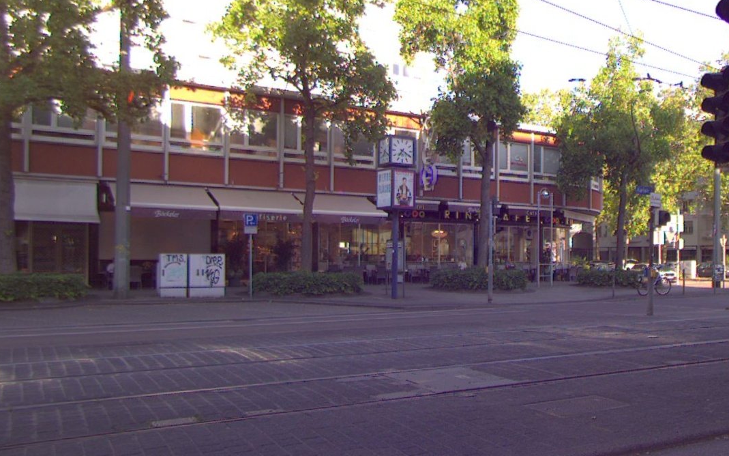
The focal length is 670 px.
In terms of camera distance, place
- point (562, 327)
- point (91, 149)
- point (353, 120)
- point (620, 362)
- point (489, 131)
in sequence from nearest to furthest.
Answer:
point (620, 362) < point (562, 327) < point (91, 149) < point (353, 120) < point (489, 131)

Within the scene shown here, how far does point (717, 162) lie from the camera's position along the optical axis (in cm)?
711

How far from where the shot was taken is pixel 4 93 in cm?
1916

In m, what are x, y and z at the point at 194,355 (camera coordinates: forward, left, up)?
(9.15, 2.17, -1.60)

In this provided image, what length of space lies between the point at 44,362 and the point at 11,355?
3.39 ft

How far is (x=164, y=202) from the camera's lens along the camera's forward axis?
25431mm

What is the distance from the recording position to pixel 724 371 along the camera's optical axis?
7.15 m

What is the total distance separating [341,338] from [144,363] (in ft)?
10.0

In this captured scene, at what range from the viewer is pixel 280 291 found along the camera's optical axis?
23.7 metres

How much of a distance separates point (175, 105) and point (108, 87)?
1049cm

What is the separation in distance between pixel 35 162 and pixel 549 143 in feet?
78.4

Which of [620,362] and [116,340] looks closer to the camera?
[620,362]

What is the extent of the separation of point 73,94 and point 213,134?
28.9 ft

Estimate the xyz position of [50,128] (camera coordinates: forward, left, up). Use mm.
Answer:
(31503, 13232, 4058)

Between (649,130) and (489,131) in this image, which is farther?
(489,131)

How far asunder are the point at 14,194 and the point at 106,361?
1867cm

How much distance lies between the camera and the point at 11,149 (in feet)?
83.9

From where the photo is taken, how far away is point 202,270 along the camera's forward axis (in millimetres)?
23909

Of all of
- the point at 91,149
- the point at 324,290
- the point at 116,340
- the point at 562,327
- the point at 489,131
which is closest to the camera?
the point at 116,340

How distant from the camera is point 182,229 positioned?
2965 cm

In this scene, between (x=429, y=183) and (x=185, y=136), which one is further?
(x=429, y=183)

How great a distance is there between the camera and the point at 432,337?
35.3 ft

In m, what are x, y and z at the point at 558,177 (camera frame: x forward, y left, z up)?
(32.09, -9.52, 2.40)
